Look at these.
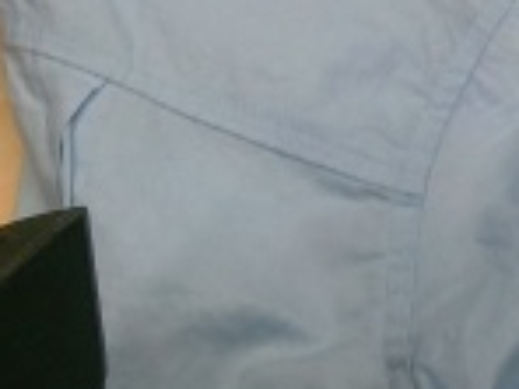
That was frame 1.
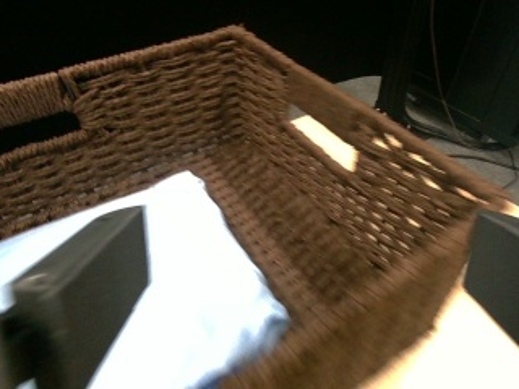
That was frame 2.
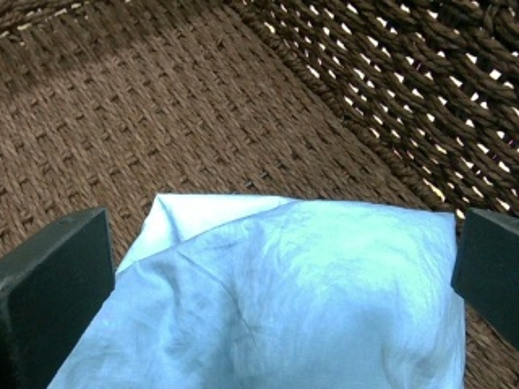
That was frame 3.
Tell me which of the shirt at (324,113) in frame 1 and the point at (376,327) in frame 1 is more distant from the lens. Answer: The shirt at (324,113) in frame 1
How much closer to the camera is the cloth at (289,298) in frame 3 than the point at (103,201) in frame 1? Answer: 4.8 cm
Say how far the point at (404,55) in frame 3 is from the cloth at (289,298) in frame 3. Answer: 12.3 cm
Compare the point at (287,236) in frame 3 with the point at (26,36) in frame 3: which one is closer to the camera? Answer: The point at (287,236) in frame 3
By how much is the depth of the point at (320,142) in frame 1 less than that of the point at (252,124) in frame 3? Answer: 4.8 cm
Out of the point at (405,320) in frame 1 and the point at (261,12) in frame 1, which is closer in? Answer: The point at (405,320) in frame 1
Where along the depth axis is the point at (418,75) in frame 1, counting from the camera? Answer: 18.0 cm
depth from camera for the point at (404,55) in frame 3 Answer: 16.5 cm
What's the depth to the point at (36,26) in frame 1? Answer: 19.4 cm
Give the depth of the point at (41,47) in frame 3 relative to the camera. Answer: 23.8 cm
